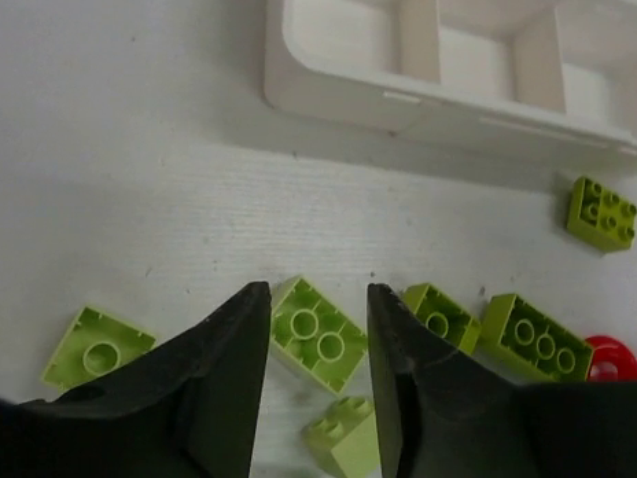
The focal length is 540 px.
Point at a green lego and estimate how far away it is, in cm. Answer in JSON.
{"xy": [533, 345], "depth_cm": 28.8}
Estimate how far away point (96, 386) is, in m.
0.078
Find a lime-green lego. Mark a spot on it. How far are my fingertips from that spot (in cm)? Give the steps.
Where the fingertips would meet: at (325, 294), depth ≈ 14.9 cm
Lime-green lego: at (600, 221), depth ≈ 33.2 cm
Ahead = object depth − fingertip depth = 33.2 − 14.9 = 18.3 cm
Right of the fingertips ≈ 16.4 cm
Down from the fingertips ≈ -2.5 cm
Straight-line distance = √(ahead² + right² + down²) = √(18.3² + 16.4² + (-2.5)²) = 24.7 cm
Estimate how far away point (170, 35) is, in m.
0.259
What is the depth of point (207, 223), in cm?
24.9
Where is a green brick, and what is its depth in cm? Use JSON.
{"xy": [341, 440], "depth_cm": 22.1}
